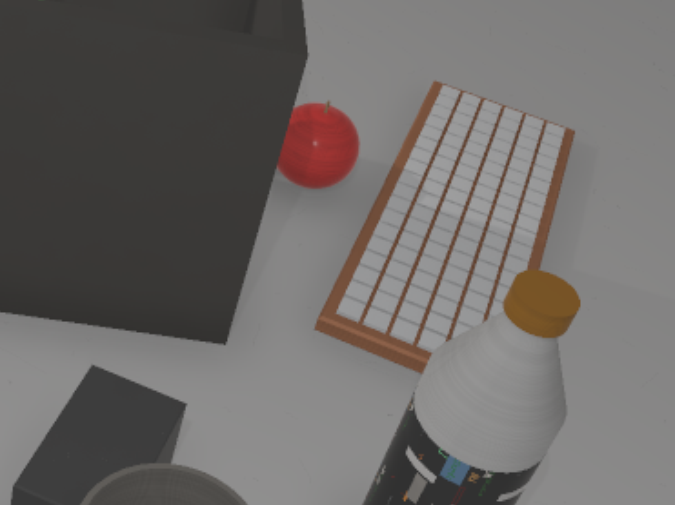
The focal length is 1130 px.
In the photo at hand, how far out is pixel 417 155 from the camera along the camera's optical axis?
93.0 centimetres

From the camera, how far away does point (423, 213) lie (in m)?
0.871

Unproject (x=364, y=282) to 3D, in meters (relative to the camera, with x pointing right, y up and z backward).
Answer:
(0.018, -0.021, -0.791)

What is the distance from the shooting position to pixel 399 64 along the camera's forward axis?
42.20 inches

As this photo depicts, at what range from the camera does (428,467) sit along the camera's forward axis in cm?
55.4

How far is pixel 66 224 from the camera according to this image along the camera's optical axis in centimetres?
65.8

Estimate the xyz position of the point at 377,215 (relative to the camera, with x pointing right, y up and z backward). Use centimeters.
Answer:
(2.9, 2.8, -85.9)

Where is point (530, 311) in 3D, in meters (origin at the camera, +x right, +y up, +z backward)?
(0.082, -0.026, -0.506)

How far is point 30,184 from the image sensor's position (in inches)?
25.06

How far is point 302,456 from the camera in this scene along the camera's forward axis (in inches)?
26.75

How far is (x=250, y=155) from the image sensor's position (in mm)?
636

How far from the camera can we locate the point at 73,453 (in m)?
0.564
